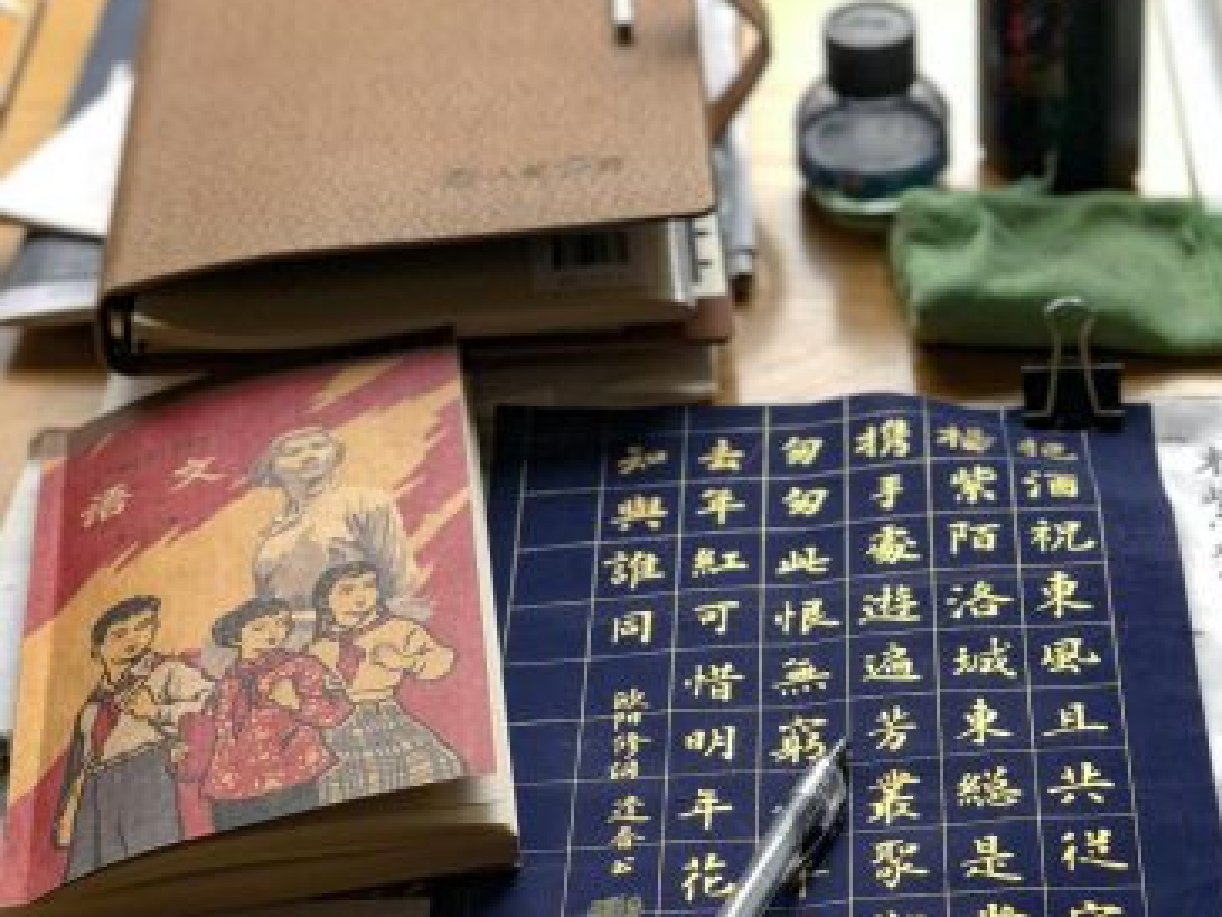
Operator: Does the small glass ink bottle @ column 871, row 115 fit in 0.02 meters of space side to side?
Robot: Nope.
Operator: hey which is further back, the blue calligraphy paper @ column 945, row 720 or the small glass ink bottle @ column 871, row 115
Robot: The small glass ink bottle.
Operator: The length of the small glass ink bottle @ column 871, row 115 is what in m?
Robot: 0.071 meters.
